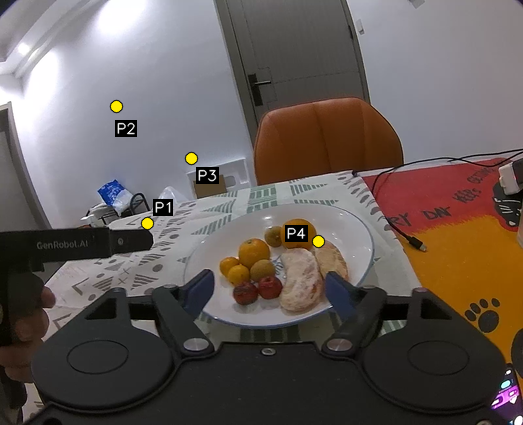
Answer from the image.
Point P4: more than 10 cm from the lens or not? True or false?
true
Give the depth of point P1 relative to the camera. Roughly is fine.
52 cm
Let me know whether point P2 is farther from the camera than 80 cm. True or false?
true
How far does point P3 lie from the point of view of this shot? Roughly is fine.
175 cm
